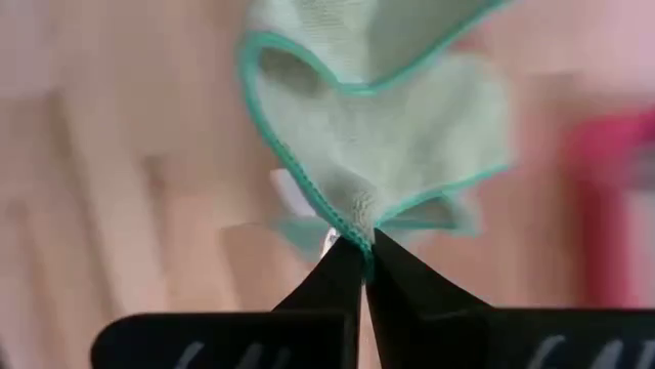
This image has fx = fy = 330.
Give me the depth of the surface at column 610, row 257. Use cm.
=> about 27.6 cm
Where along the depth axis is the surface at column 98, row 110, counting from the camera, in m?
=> about 0.237 m
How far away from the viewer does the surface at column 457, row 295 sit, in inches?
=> about 2.5 in
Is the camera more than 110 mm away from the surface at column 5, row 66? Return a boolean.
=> true
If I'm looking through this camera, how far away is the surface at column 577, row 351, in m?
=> about 0.036 m
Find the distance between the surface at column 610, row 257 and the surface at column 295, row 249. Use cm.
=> about 26.4 cm
